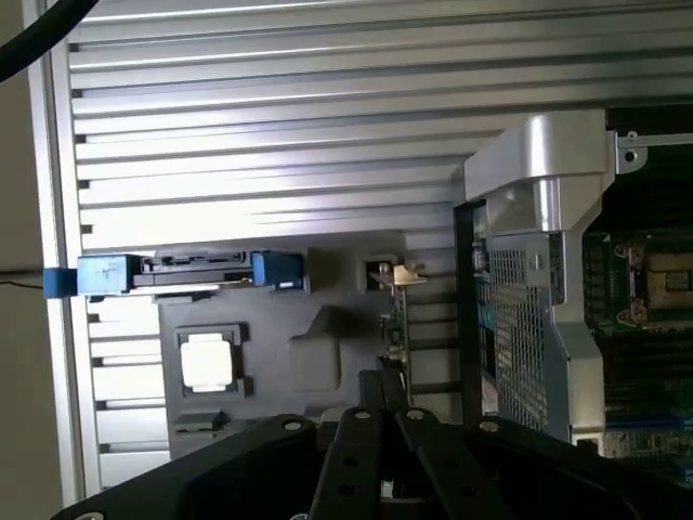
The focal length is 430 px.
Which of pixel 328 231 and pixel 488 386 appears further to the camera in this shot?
pixel 328 231

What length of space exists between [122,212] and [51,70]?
14.7 centimetres

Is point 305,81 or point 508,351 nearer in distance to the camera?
point 508,351

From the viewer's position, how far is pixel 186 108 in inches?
14.76

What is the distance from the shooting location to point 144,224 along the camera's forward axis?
37.8 centimetres

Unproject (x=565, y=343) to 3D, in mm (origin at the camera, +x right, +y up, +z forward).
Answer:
(109, -39, 210)

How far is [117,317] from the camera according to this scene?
0.381 metres

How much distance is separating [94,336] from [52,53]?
25.7 cm

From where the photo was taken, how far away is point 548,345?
223mm

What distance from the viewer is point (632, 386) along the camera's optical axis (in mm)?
352

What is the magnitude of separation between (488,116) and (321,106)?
0.146 meters

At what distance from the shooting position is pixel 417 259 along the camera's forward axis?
373mm

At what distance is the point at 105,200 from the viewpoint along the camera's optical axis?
379mm

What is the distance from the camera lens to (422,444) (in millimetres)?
93

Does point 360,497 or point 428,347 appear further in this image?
point 428,347

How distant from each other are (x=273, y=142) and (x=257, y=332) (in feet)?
0.546

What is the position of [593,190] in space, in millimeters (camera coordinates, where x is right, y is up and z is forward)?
(120, 36, 205)

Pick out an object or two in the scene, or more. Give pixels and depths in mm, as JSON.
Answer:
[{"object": "disk", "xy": [194, 274], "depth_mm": 219}, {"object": "holder", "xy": [324, 358], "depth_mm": 230}]
